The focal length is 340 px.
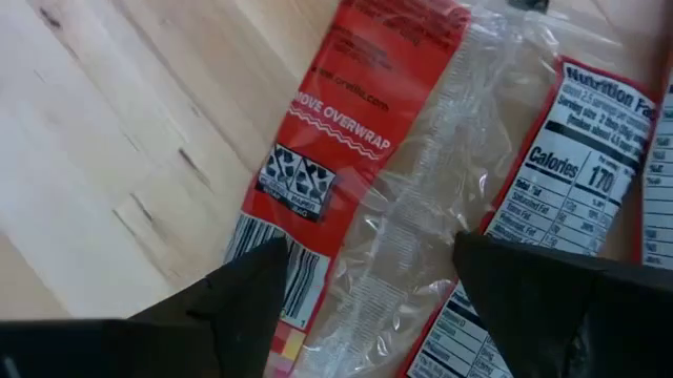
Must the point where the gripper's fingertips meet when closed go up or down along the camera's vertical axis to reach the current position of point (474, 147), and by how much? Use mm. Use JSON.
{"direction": "up", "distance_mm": 33}

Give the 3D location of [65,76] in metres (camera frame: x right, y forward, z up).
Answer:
(-0.115, 0.141, 0.049)

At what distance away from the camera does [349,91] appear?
0.105m

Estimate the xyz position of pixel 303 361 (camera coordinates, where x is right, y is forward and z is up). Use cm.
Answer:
(-1.2, 11.0, -5.5)

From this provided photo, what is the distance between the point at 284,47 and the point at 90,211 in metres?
0.105

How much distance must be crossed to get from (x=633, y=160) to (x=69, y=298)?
21.4 cm

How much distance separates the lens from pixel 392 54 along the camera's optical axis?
104mm

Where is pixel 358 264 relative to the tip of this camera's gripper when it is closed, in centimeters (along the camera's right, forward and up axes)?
(-0.4, -0.2, -0.4)

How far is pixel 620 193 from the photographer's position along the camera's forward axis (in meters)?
0.097

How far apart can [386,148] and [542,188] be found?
0.047m

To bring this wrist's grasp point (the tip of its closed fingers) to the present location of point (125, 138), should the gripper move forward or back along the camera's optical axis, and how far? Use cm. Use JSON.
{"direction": "forward", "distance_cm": 2.6}

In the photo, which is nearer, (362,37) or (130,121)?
(362,37)

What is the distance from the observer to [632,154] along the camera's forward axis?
0.096 metres

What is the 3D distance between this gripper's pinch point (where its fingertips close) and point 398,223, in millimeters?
13

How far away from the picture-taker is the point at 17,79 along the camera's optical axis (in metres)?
0.147

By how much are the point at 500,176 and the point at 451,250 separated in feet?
0.087

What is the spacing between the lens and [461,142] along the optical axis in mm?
103

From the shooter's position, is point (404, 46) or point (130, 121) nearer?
point (404, 46)

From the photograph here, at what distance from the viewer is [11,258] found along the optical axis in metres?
0.152

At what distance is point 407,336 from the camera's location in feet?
0.352

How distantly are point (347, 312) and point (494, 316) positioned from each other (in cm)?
4.4

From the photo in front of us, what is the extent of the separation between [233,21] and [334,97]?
0.053 metres

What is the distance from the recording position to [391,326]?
108 mm

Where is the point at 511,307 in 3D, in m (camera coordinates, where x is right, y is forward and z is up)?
(0.039, 0.076, -0.026)

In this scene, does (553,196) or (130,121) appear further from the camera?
(130,121)
